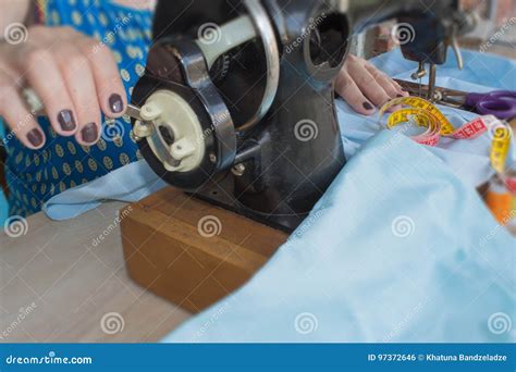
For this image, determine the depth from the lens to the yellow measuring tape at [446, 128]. 1.344 metres
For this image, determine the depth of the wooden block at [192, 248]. 1.099 metres
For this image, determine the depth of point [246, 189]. 1.141 metres
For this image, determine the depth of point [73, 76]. 0.980 metres
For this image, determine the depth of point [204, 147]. 1.046 metres
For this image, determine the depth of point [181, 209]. 1.166 metres
